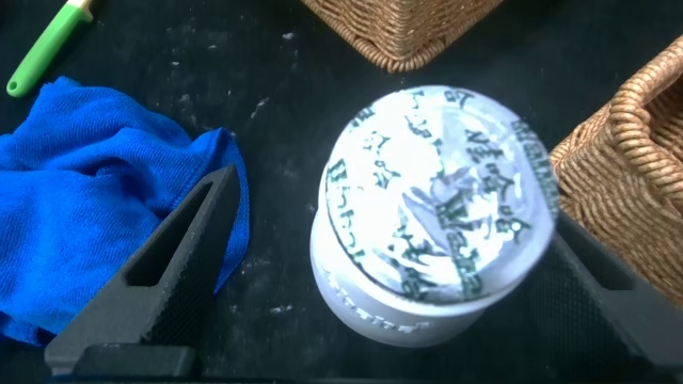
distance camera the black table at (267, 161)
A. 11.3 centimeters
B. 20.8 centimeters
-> B.
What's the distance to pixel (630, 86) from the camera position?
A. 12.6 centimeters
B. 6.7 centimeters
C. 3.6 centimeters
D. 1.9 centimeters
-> A.
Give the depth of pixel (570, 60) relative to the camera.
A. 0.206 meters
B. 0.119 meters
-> A.
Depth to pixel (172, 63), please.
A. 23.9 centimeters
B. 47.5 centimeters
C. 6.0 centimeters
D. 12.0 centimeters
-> A.
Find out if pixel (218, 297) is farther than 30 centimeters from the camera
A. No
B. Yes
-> A.
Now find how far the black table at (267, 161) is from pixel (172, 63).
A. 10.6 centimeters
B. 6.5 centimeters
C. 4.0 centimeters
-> A.
